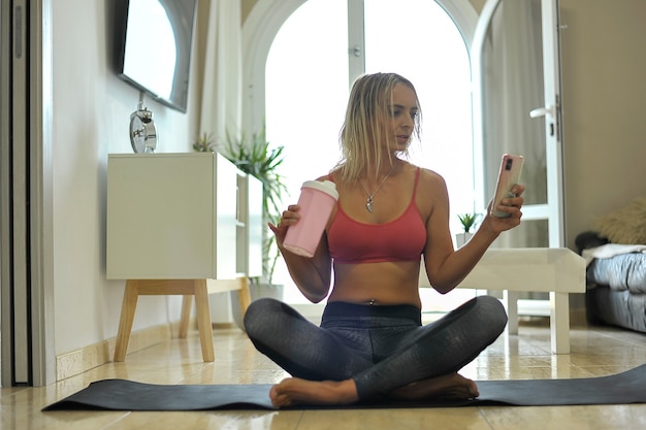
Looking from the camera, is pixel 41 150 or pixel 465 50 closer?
pixel 41 150

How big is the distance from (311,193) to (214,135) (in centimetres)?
321

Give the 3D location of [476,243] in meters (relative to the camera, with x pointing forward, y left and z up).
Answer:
(1.99, -0.37, -0.07)

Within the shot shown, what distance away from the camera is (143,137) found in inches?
137

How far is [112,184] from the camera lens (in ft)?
10.5

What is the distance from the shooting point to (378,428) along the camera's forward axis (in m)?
1.67

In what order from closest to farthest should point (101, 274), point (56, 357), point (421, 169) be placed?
point (421, 169), point (56, 357), point (101, 274)

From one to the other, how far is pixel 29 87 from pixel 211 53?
8.15 ft

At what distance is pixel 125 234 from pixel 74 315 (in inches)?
15.9

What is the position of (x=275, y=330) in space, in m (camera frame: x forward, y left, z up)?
(1.93, 0.11, -0.27)

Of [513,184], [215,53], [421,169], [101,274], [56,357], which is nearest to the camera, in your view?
[513,184]

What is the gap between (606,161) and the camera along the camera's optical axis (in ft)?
16.6

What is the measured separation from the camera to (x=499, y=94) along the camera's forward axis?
5.03m

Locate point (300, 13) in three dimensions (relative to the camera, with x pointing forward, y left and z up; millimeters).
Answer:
(5438, 147, 1330)

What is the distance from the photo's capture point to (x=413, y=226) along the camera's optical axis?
6.92 ft

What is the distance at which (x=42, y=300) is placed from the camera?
2553mm

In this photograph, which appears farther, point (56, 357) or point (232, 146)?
point (232, 146)

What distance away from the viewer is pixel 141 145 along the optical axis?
3.48 metres

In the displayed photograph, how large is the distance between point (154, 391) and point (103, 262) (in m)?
1.10

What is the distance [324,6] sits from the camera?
5414 mm

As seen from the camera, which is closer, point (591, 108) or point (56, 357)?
point (56, 357)

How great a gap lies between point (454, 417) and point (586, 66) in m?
3.80

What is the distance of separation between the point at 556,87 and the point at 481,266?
1.42 m
